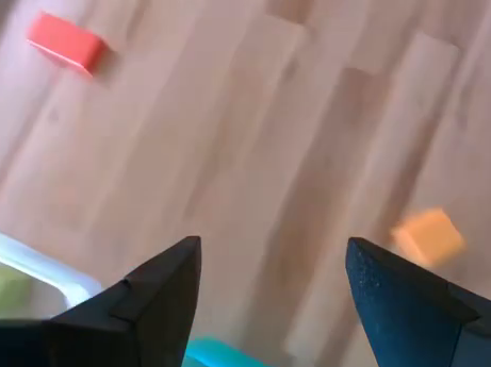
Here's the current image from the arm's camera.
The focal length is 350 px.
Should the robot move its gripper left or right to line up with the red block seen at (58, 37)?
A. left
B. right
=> A
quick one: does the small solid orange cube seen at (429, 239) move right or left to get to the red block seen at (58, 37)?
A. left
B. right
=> A
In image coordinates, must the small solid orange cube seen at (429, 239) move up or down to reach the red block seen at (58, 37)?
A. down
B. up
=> B
